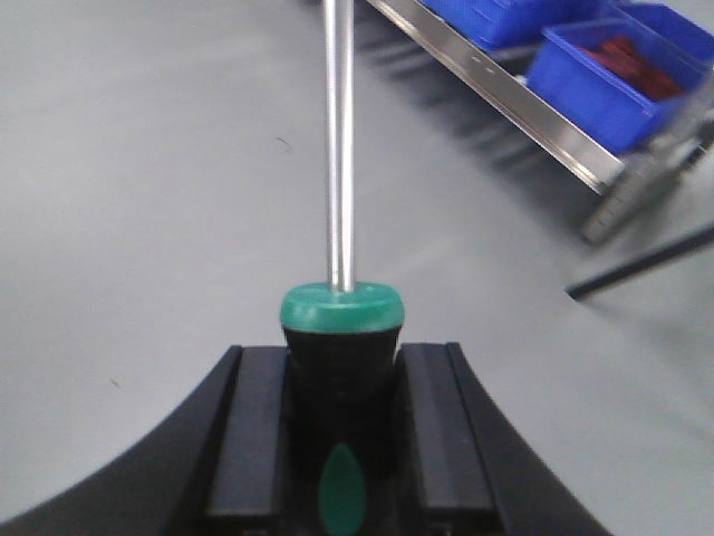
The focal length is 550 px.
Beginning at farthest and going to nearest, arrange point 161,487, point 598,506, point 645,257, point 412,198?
point 412,198
point 645,257
point 598,506
point 161,487

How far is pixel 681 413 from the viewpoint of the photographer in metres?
1.398

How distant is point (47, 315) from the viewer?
47.96 inches

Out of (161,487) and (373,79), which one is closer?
(161,487)

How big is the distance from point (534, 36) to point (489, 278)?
0.706 meters

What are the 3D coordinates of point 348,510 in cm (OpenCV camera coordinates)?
(0.1, 5.0, 10.3)

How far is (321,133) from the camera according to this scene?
4.903 feet

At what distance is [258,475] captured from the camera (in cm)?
8.4

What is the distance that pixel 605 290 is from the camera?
1602mm

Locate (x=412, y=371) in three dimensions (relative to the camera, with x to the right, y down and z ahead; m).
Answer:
(0.013, 0.024, 0.105)

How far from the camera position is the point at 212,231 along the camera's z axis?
1.449m

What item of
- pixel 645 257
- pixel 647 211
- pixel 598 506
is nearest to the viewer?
pixel 598 506

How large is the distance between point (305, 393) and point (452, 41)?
1.634 meters

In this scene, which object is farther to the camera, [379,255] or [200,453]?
[379,255]

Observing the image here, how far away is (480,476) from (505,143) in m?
1.965

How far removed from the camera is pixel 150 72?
5.797ft

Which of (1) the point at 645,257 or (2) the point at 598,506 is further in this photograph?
(1) the point at 645,257

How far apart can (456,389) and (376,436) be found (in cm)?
1.9

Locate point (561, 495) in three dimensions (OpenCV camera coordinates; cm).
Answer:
(2.9, 3.4, 7.5)

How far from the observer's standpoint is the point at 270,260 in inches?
56.40

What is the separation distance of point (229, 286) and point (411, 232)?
55.2cm

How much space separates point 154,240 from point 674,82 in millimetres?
1445

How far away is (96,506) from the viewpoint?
0.068 metres
